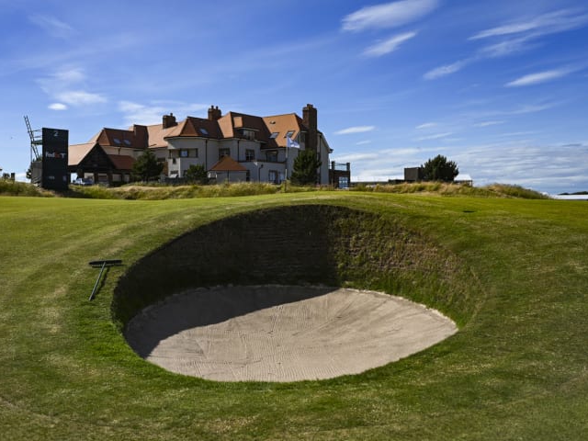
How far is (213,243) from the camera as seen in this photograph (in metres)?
18.1

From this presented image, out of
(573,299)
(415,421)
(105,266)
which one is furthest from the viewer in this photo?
(105,266)

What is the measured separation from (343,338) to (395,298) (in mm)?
3286

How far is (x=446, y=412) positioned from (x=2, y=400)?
6065 mm

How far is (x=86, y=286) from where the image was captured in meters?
12.9

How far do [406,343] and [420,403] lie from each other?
617cm

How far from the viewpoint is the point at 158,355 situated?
38.8ft

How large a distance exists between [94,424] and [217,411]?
159 centimetres

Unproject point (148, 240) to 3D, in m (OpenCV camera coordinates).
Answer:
(-4.71, 0.64, 16.69)

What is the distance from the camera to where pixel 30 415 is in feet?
22.0

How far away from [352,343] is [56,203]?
64.5 ft

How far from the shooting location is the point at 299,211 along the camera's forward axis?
19.7m

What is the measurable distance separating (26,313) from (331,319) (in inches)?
338

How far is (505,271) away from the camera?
543 inches

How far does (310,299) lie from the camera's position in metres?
17.3

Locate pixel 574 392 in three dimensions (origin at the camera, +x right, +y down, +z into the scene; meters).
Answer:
(3.78, 2.33, 7.39)

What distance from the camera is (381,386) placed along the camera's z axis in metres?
8.06

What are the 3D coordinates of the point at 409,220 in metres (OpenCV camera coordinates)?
(3.94, -0.02, 18.40)

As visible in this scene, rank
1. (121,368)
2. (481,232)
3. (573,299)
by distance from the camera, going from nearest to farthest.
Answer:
(121,368)
(573,299)
(481,232)

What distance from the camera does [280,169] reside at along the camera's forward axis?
74.4 metres

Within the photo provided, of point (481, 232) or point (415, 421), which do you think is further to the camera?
point (481, 232)

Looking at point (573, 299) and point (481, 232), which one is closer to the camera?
point (573, 299)

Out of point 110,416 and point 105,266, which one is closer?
point 110,416
